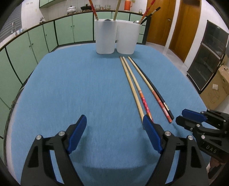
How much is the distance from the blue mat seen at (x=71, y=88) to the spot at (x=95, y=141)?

About 122 mm, straight-line.

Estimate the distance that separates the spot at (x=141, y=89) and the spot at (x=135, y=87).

The distance is about 14 mm.

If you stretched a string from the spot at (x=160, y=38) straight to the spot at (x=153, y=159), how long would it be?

~3010 mm

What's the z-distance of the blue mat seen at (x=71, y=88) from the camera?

178 mm from the camera.

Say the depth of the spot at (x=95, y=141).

Its depth is about 116 mm.

